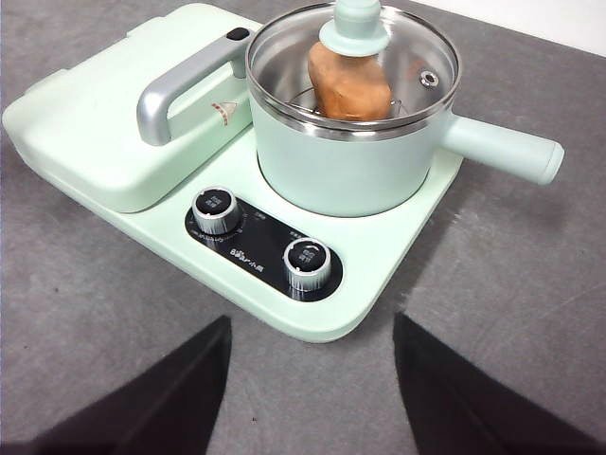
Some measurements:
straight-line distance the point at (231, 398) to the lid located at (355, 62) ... 26.0 centimeters.
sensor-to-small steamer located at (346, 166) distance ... 29.7 centimeters.
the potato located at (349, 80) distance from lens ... 31.8 centimeters.
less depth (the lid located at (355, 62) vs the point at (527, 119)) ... The lid located at (355, 62).
